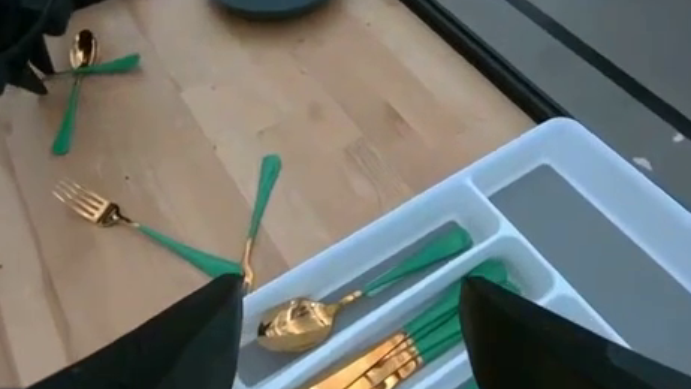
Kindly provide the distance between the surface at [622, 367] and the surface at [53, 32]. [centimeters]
approx. 53.0 cm

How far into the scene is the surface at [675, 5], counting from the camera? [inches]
approx. 78.6 in

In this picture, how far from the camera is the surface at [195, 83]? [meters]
approx. 0.543 m

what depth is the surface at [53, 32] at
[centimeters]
approx. 44.9 cm

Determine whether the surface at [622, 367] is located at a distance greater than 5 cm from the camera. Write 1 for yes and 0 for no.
1

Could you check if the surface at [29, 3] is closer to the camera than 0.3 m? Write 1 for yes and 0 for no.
0

